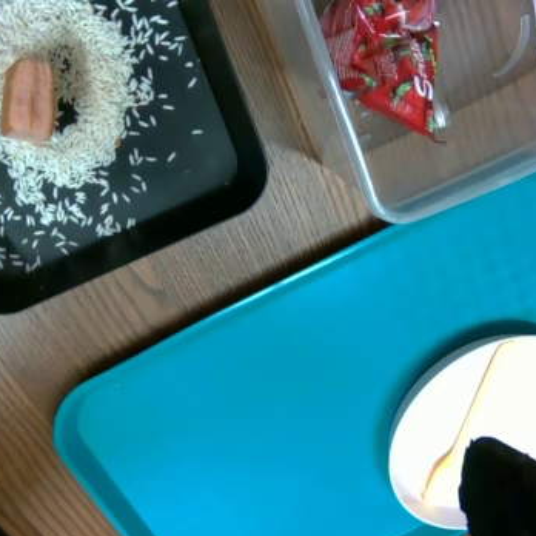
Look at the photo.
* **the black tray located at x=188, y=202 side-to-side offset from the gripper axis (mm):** left 24
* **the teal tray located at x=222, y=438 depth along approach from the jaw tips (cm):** 21.9
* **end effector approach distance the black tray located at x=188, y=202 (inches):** 9.2
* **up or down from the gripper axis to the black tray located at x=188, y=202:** down
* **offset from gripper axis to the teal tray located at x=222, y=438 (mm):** left 3, down 206
